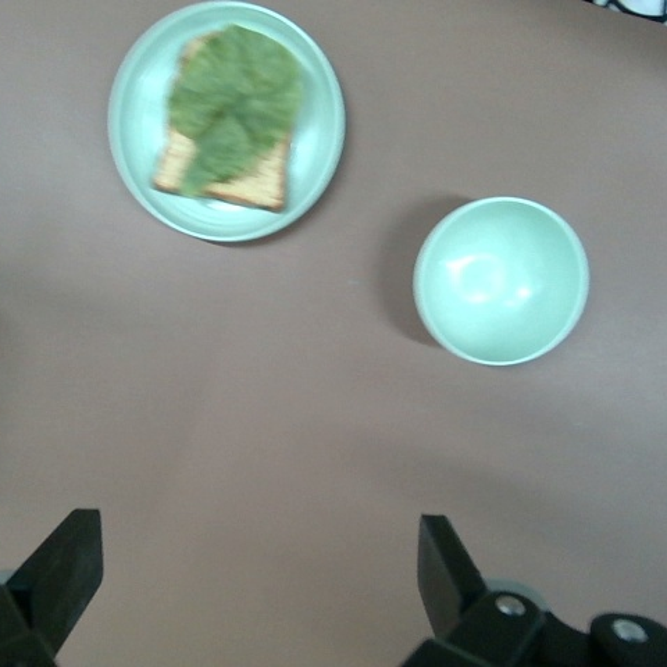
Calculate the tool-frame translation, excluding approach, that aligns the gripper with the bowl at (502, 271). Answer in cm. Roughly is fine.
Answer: Right 19cm / up 9cm.
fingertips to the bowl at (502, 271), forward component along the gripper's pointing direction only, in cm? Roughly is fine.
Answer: 31cm.
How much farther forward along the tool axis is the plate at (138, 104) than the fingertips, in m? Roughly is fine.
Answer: 0.33m.
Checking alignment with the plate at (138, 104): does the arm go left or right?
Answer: Left.
